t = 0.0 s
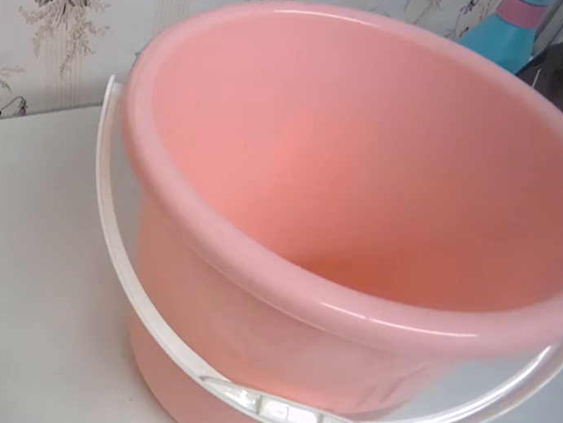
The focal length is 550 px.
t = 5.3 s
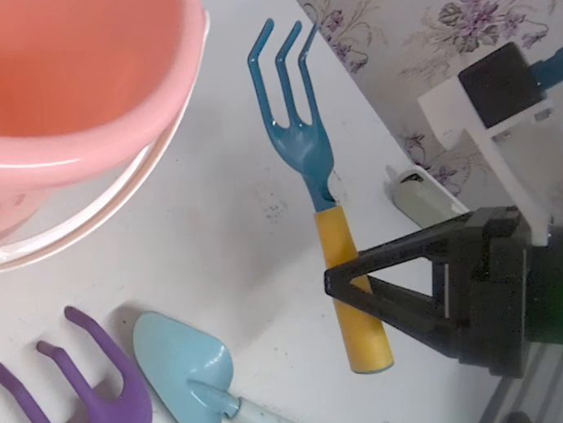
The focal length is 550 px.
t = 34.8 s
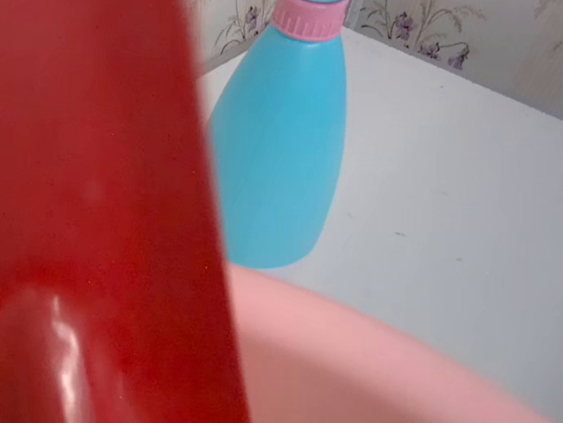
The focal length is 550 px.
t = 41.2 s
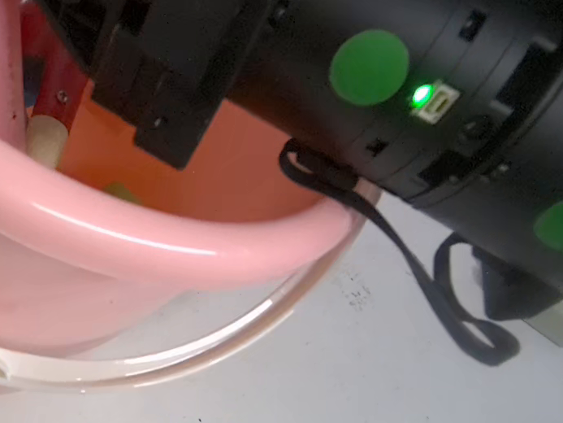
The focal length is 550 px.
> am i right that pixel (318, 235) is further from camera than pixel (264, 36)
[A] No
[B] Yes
[B]
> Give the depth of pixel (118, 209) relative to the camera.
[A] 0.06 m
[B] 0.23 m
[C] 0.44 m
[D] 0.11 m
[D]
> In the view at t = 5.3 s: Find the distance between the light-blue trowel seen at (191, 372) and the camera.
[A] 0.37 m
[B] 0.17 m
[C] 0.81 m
[A]
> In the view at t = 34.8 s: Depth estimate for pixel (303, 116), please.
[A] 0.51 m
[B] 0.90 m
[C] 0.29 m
[C]
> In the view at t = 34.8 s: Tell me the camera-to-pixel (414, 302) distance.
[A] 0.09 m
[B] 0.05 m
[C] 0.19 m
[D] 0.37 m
[D]
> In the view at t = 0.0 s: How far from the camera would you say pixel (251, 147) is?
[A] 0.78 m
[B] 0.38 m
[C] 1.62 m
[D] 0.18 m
[B]
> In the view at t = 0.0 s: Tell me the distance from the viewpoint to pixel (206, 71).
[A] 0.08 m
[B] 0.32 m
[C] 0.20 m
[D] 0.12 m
[B]
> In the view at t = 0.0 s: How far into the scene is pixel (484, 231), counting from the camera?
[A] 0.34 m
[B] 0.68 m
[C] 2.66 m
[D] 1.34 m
[A]
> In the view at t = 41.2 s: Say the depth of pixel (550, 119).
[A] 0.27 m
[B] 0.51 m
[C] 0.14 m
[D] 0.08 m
[C]
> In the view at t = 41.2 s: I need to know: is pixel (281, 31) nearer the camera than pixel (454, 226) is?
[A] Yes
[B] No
[A]
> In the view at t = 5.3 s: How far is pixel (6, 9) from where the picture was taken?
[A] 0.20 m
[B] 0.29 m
[B]
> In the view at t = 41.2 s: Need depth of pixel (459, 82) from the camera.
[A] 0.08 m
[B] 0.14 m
[B]
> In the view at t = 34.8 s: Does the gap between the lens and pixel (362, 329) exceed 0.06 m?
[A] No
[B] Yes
[B]
